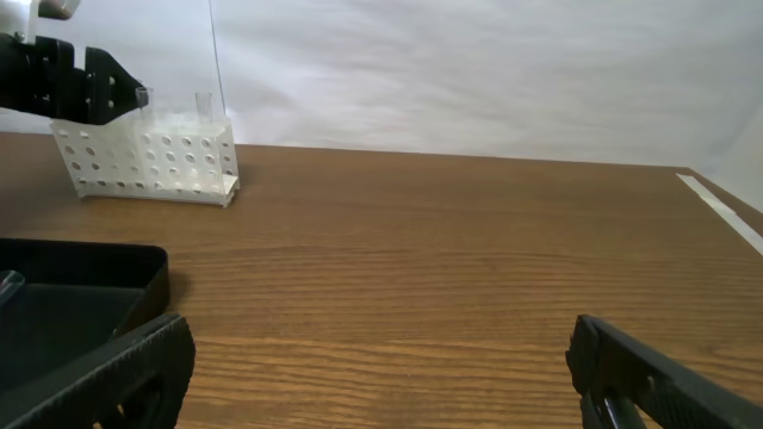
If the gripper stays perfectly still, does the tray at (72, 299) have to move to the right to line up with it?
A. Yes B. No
A. Yes
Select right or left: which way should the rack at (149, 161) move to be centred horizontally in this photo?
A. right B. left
A. right
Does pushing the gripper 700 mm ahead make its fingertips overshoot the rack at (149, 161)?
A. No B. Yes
B. Yes
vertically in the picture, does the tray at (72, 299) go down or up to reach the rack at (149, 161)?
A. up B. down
A. up
